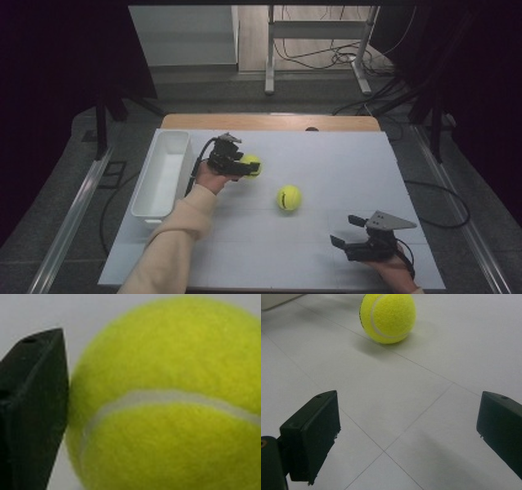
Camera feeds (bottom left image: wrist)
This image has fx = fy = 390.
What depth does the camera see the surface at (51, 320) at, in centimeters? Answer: 21.2 cm.
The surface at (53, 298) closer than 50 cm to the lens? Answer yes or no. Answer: Yes.
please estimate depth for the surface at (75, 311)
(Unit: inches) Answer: 8.5 in.
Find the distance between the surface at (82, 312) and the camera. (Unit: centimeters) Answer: 21.6 cm.
